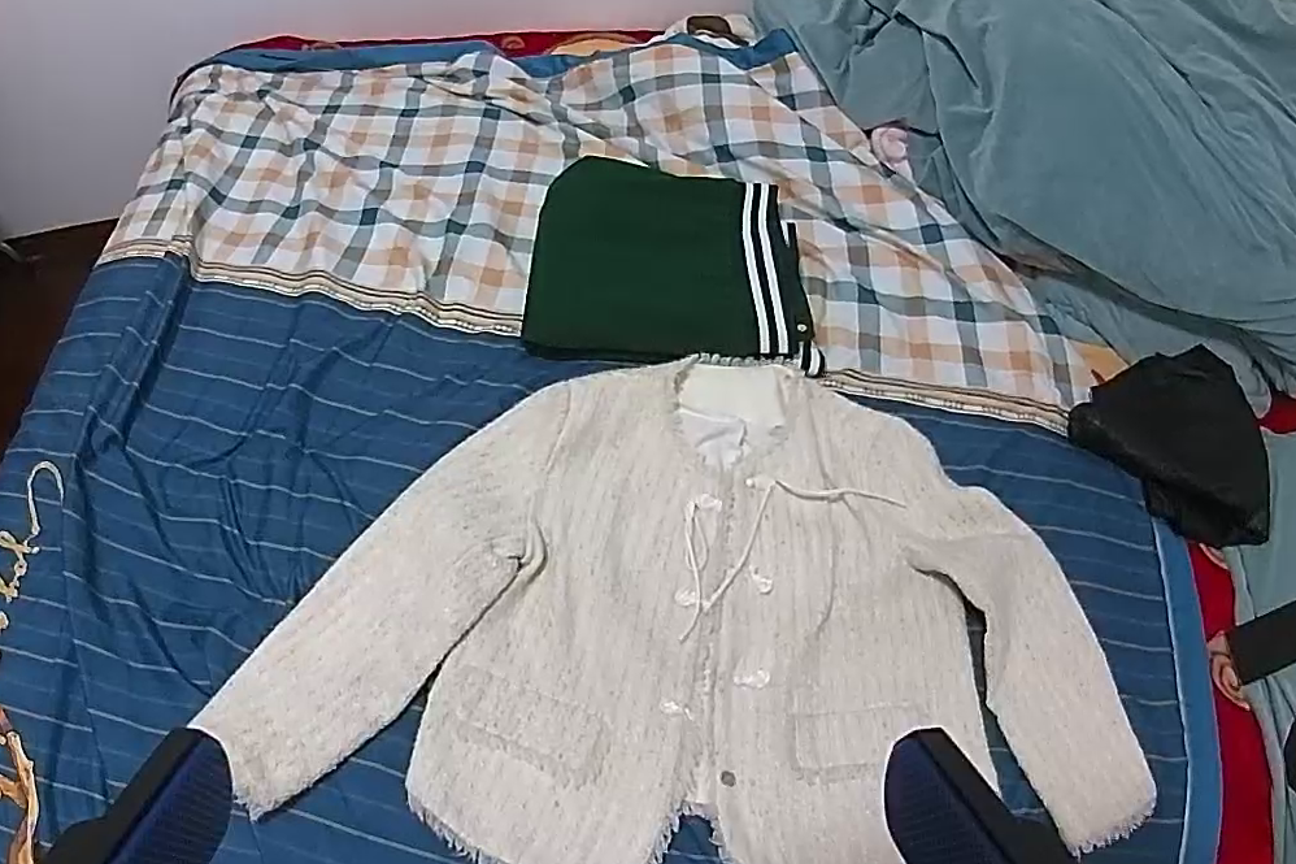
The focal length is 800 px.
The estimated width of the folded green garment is 318 mm.
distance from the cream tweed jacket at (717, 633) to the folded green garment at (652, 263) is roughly 427 mm
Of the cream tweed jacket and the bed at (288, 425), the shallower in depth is the cream tweed jacket.
